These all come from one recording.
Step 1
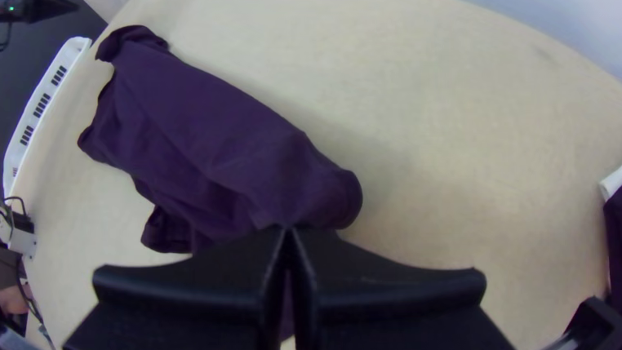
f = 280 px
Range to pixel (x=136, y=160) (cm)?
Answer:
24.1
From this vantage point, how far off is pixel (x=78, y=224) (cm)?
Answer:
30.9
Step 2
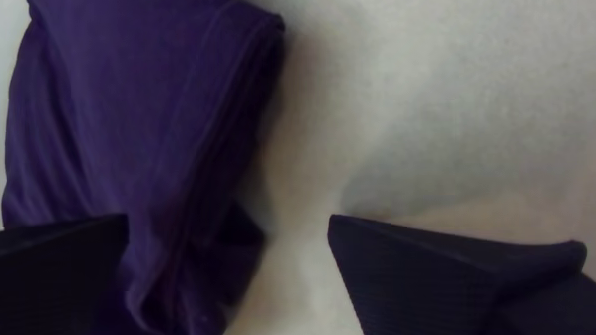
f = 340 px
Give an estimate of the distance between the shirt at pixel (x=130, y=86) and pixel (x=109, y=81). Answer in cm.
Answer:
1.4
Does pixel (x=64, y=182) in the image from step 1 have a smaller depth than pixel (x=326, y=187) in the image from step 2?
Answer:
no
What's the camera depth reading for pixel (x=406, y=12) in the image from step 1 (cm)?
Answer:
27.3
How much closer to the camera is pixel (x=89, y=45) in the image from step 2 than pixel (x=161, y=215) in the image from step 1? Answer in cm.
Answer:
8.5
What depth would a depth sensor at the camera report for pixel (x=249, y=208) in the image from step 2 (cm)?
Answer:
14.3
